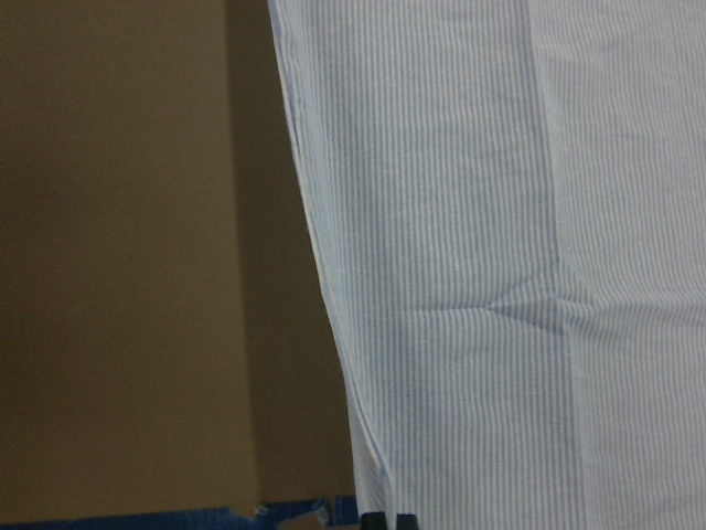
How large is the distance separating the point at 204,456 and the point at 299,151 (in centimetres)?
12.3

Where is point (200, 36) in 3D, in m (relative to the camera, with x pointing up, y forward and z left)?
(0.095, 0.212, 0.063)

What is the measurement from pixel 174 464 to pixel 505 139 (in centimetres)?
18.7

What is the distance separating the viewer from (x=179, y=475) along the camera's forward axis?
0.185 metres

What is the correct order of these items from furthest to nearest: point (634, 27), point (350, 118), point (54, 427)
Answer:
point (634, 27) → point (350, 118) → point (54, 427)

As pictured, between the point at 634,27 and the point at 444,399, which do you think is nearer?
the point at 444,399

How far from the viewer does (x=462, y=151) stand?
8.70 inches

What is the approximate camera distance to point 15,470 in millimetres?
176

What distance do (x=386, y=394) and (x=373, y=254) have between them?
0.183ft

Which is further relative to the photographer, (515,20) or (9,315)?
(515,20)

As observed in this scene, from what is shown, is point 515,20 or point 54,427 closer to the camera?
point 54,427

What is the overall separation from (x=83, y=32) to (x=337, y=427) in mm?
186

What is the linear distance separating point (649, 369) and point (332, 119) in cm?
17.2

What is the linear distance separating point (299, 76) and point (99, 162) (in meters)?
0.087

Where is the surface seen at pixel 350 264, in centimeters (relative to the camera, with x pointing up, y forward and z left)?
(0.1, 20.7, 0.1)

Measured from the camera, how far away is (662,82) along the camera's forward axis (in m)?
0.244

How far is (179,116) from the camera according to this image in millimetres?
205

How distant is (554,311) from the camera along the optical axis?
0.701 feet

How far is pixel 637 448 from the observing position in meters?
0.214

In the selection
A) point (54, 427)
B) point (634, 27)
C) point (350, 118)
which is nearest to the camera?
point (54, 427)

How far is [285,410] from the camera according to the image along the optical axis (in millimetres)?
194

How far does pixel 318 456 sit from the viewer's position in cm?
19.4

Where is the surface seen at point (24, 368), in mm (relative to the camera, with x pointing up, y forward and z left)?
(-36, 182, 117)
